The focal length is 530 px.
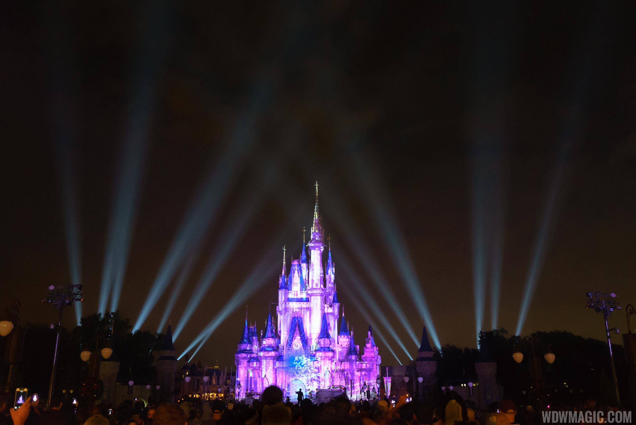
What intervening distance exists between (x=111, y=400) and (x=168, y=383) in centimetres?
1142

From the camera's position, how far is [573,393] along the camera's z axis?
51750 millimetres

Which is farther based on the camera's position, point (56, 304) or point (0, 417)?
point (56, 304)

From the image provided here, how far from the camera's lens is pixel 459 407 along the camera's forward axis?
8953 mm

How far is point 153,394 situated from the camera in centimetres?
4756

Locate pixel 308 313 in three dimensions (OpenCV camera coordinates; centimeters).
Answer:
(-141, 1451, 7631)

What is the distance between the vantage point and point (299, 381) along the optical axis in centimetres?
6606

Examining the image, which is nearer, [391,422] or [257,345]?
[391,422]

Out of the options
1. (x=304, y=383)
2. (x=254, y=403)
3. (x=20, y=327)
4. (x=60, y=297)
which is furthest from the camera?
(x=304, y=383)

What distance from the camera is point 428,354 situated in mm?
57562

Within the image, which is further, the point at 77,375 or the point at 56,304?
the point at 77,375

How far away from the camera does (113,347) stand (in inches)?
1481

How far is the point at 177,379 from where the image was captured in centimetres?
6906

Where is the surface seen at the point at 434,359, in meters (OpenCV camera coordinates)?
(12.73, 16.03, 57.81)

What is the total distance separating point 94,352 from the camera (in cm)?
2180

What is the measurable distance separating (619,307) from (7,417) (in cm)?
2508

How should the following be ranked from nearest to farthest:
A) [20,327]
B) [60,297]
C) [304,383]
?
[20,327]
[60,297]
[304,383]

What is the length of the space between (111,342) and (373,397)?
142 feet

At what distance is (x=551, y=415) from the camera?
528 inches

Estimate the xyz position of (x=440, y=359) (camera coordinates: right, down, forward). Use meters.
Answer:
(18.00, 21.63, 78.12)

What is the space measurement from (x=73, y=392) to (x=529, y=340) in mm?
44558

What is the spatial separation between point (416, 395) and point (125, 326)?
41.1 m

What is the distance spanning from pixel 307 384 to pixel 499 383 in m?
22.8
